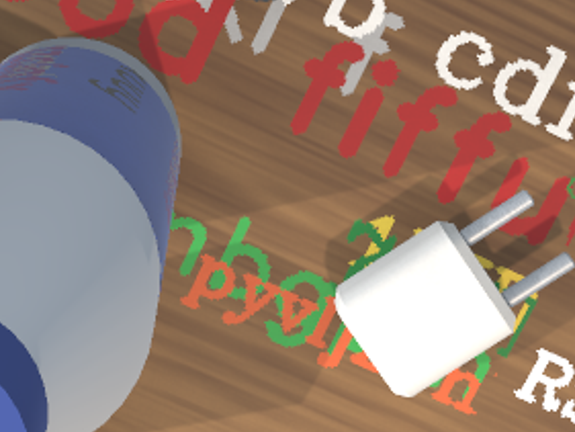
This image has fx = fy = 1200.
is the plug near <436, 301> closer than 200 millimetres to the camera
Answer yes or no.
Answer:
No
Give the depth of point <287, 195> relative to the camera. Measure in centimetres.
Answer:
29.7 centimetres.
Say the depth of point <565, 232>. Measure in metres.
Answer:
Depth: 0.303 metres.
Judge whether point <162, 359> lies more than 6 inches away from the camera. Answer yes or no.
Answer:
Yes
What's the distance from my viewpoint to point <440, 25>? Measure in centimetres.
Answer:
I'd estimate 28.6 centimetres.
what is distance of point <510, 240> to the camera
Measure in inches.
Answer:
Point <510, 240> sits about 11.9 inches away.
